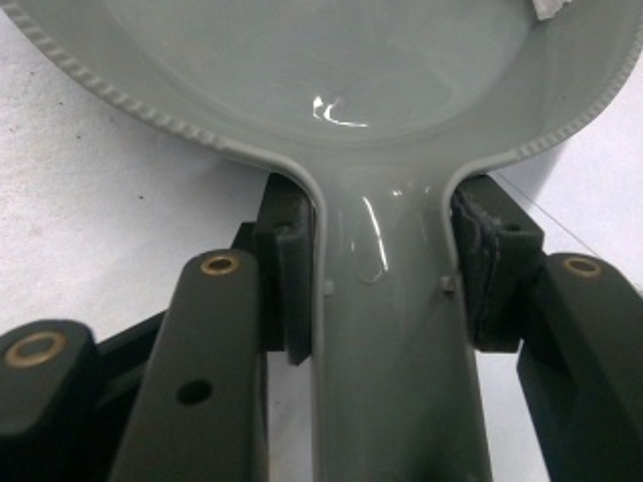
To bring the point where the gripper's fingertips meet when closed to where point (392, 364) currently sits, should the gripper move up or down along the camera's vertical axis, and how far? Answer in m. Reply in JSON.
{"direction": "down", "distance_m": 0.028}

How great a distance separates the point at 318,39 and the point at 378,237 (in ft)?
0.211

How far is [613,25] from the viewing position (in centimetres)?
11.8

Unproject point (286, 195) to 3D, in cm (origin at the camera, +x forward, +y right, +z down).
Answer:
(9.1, -0.7, -0.9)

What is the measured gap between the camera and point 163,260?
4.42 inches

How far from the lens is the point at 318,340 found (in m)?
0.084

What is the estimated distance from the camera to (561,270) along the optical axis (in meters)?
0.073

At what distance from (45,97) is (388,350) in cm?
10.6

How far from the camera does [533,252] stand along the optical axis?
0.074m

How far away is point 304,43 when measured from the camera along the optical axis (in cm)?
12.0

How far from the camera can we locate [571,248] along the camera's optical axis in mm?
132

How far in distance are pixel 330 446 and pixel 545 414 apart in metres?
0.037

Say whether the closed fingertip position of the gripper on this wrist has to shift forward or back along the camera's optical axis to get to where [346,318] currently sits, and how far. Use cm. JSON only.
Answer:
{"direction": "back", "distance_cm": 2.2}

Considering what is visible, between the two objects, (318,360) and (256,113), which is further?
(256,113)

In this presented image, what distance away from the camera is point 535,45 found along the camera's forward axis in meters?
0.132

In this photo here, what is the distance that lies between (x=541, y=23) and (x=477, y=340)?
11.4 centimetres

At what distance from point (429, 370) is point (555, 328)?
0.024 meters

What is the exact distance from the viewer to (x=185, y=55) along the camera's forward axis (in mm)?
113

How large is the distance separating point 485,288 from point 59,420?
0.067m

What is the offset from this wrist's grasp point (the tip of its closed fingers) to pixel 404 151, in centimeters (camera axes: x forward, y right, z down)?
(0.3, 1.0, -1.8)

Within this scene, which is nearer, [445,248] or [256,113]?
[445,248]

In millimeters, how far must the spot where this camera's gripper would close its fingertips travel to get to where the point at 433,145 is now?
28

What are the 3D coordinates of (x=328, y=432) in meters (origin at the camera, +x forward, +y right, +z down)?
(0.079, 0.001, 0.035)

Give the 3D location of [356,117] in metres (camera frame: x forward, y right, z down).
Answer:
(0.119, 0.010, -0.034)

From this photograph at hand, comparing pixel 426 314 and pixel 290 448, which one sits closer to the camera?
pixel 426 314
